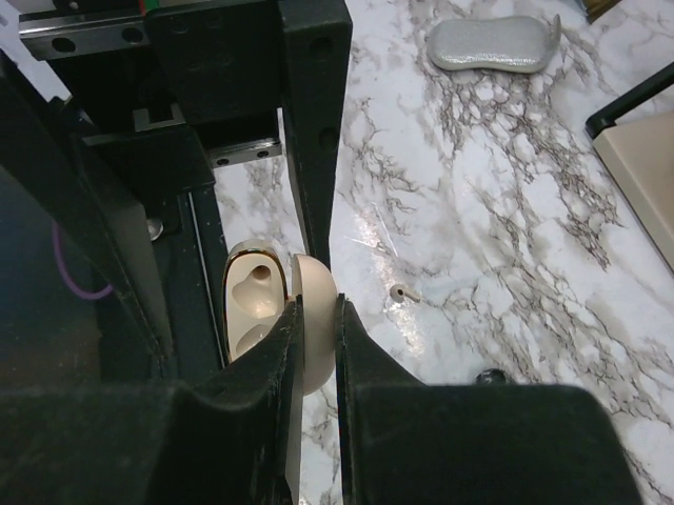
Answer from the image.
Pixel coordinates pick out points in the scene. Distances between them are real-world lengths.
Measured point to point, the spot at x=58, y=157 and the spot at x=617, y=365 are 46.1 cm apart.
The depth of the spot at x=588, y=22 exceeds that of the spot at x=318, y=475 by 16.5 cm.
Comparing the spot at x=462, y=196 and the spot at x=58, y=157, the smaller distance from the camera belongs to the spot at x=58, y=157.
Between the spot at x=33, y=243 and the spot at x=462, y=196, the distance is 51.4 cm.
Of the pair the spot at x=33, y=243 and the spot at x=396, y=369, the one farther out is the spot at x=33, y=243.
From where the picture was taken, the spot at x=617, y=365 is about 39.1 cm away.
